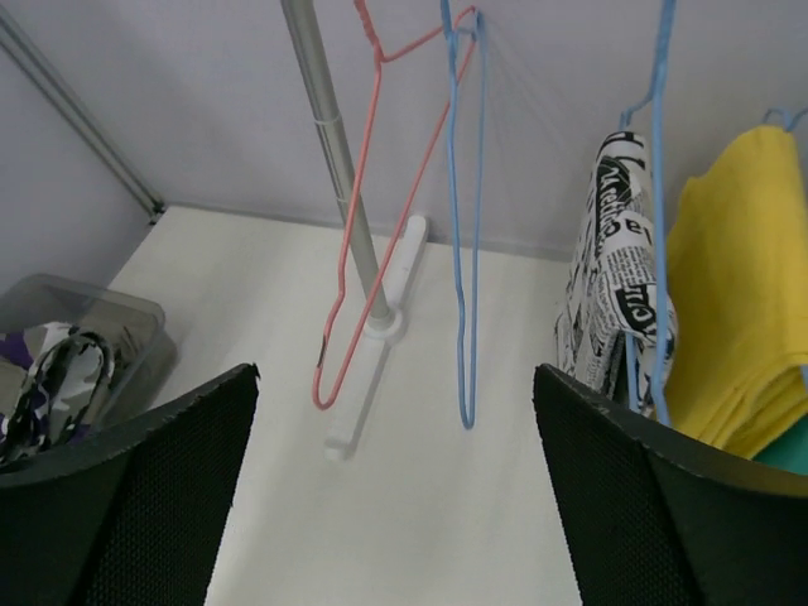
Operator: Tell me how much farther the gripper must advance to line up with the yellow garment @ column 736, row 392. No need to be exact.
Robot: 8 cm
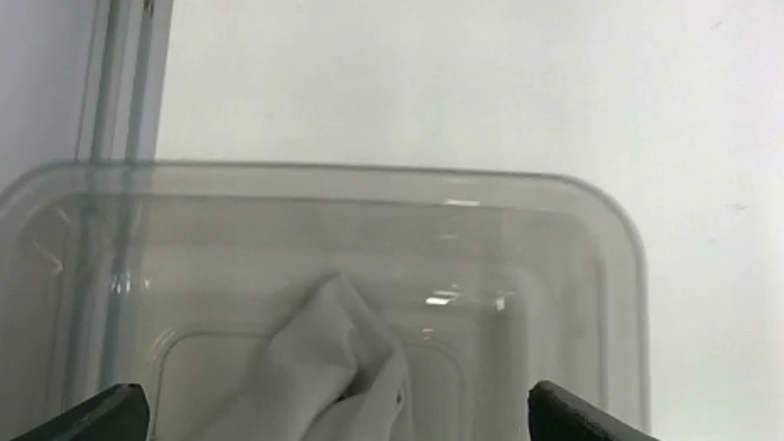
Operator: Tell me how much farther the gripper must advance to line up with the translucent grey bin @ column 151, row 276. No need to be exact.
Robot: 19 cm
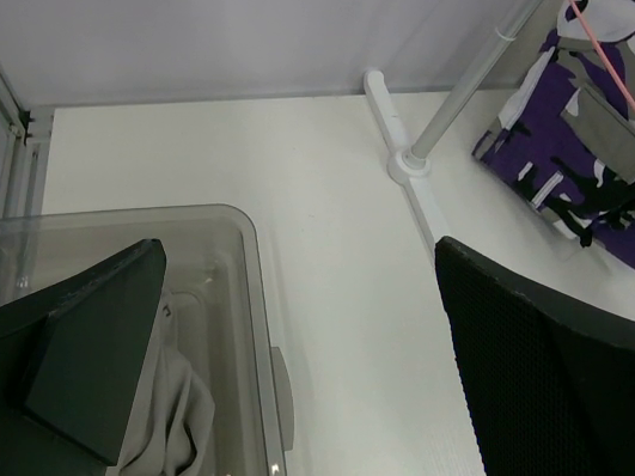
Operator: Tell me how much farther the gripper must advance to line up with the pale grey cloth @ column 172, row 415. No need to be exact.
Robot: 3 cm
